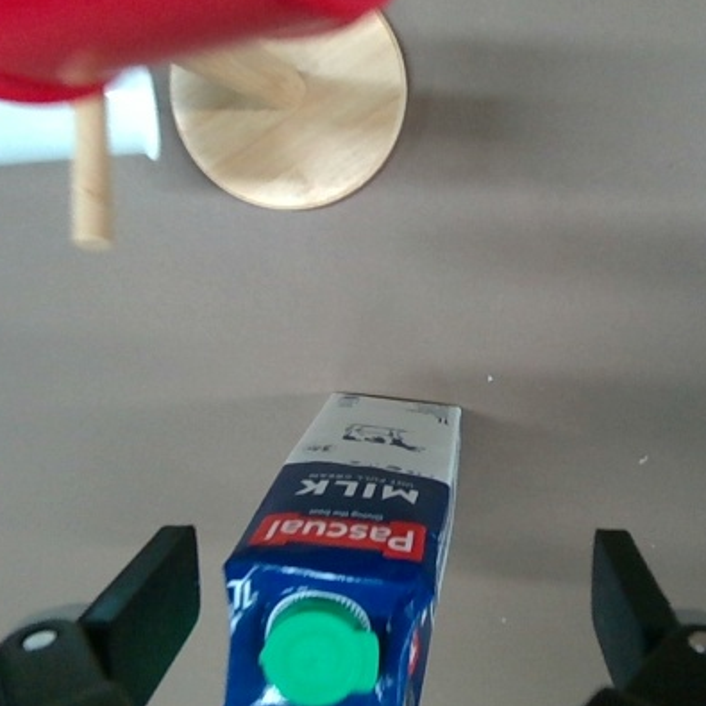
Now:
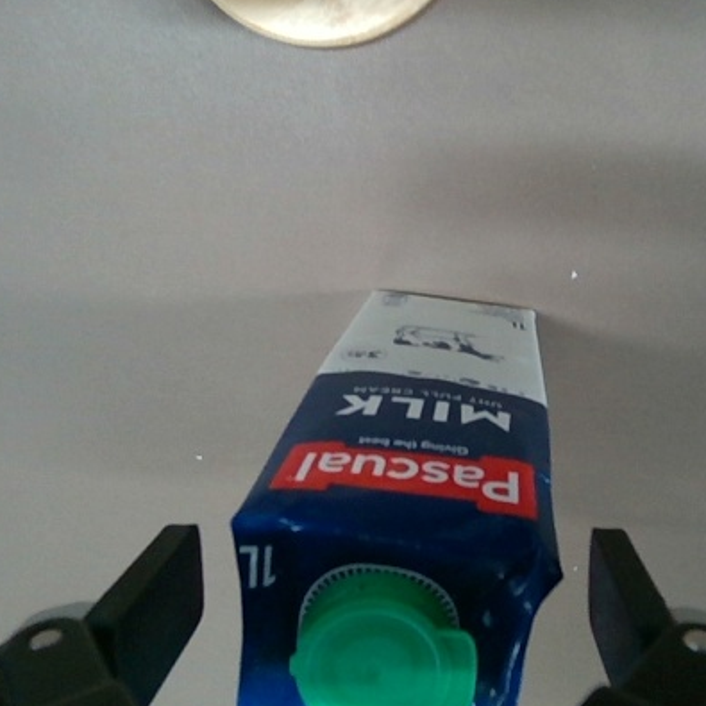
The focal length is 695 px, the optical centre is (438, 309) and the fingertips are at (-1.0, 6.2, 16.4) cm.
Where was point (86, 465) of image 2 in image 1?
[92, 537]
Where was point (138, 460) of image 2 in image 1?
[137, 532]
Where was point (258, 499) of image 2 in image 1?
[240, 551]
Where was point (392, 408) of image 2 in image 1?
[334, 489]
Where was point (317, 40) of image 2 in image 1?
[287, 205]
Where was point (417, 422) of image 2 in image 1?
[351, 498]
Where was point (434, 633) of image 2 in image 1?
[352, 636]
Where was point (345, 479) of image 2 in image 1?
[298, 538]
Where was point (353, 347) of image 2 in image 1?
[312, 442]
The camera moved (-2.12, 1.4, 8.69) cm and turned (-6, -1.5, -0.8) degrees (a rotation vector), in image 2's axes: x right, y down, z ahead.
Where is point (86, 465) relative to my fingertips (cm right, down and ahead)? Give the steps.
Match in image 1: (92, 537)
Lens distortion: small
Without the rotation = (92, 537) rotated by (6, 1.5, 0.8) degrees = (121, 452)
Parallax in x = 121 - 86 = 35 px
Pixels from centre = 121 - 438 = -317 px
Depth = (focal length × move right - pixels from centre × move ahead) / parallax = (695 × (-2.12) - (-317) × 8.69) / 35 = (-1473.4 - (-2754.73)) / 35 = 1281.33 / 35 = 36.6 cm
Right of the camera ≈ -18.7 cm
Down from the camera ≈ 8.3 cm
Offset = (right, down, depth) - fingertips = (-18.7, 8.3, 36.6) - (-1.0, 6.2, 16.4) = (-17.7, 2.1, 20.2) cm
Between the fingers? no
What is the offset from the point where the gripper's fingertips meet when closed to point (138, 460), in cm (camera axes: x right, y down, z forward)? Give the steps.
Match in image 1: (137, 532)
Lens distortion: small
Without the rotation = (137, 532) rotated by (6, 1.5, 0.8) degrees = (164, 448)
Parallax in x = 164 - 138 = 26 px
Pixels from centre = 164 - 438 = -274 px
Depth = (focal length × move right - pixels from centre × move ahead) / parallax = (695 × (-2.12) - (-274) × 8.69) / 26 = (-1473.4 - (-2381.06)) / 26 = 907.66 / 26 = 34.9 cm
Right of the camera = (x - centre x) × depth / focal length = (138 - 438) × 34.9 / 695 = -15.1 cm
Down from the camera = (y - centre y) × depth / focal length = (460 - 309) × 34.9 / 695 = 7.6 cm
Offset = (right, down, depth) - fingertips = (-15.1, 7.6, 34.9) - (-1.0, 6.2, 16.4) = (-14.1, 1.4, 18.5) cm
Between the fingers? no
